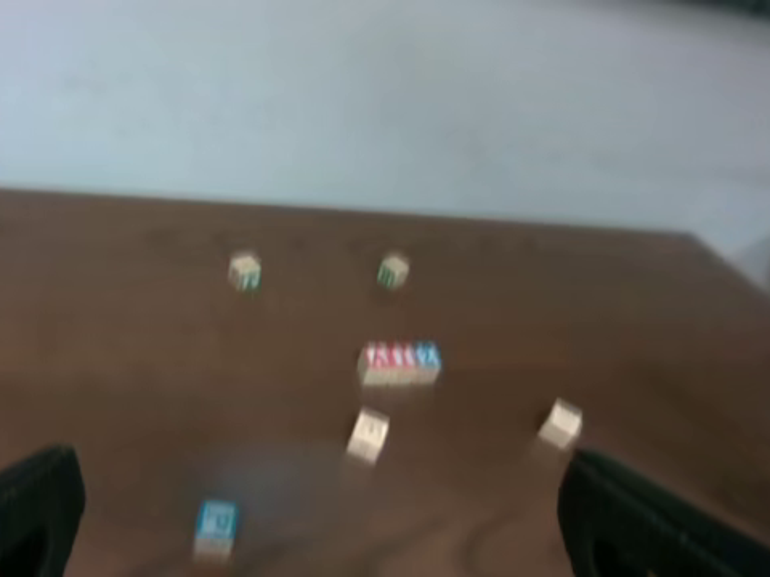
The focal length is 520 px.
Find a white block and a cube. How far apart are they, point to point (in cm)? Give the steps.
White block: pixel (371, 423), depth: about 51.6 cm
Cube: pixel (393, 273), depth: about 72.3 cm
Gap across the image: about 16.4 cm
Depth gap = 72.3 - 51.6 = 20.7 cm
Distance = sqrt(gap across the image^2 + depth gap^2) = sqrt(16.4^2 + 20.7^2) = 26.4 cm
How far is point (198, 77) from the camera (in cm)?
73.0
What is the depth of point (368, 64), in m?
0.763
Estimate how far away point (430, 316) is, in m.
0.708
